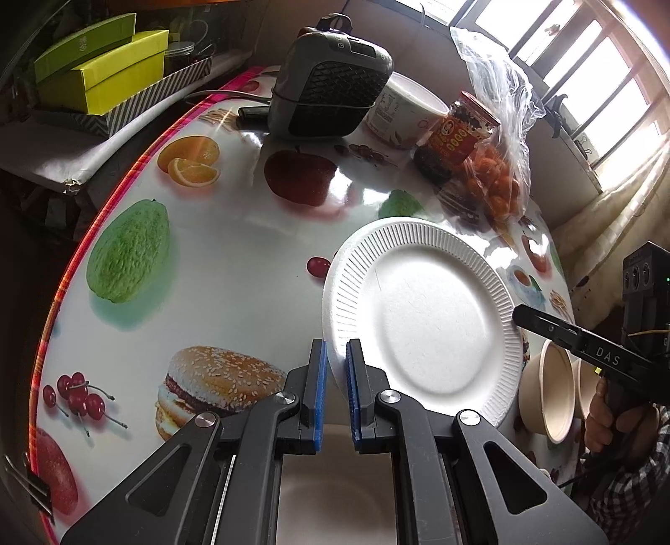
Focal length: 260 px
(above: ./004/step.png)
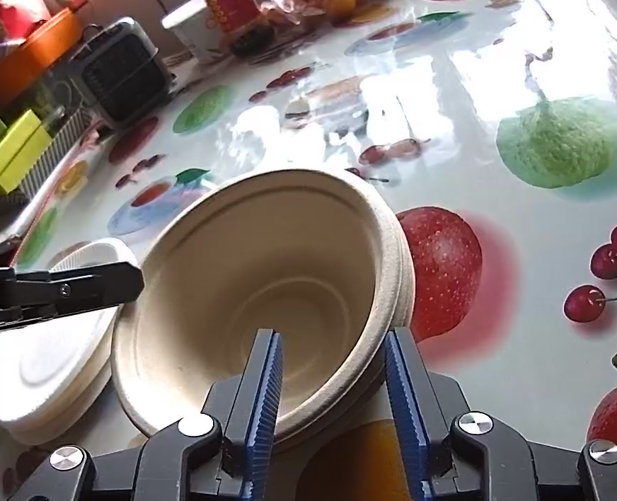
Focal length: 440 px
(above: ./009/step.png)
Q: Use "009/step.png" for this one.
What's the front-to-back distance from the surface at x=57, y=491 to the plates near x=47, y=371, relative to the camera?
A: about 8.3 inches
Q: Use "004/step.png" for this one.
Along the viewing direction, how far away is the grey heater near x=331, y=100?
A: about 8.2 inches
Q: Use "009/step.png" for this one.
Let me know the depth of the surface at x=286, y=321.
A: about 7.8 inches
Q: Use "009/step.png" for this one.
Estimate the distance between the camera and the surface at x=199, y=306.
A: about 8.0 inches
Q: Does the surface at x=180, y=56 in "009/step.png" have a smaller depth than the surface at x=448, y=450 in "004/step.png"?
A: nope
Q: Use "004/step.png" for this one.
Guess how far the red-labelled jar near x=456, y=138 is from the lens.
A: about 10.3 inches
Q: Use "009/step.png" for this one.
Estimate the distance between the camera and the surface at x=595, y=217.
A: about 6.8 inches
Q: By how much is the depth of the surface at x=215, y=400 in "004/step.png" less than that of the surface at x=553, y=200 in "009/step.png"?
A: 2.1 inches
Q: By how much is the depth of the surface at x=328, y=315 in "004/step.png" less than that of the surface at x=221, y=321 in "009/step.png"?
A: 2.9 inches
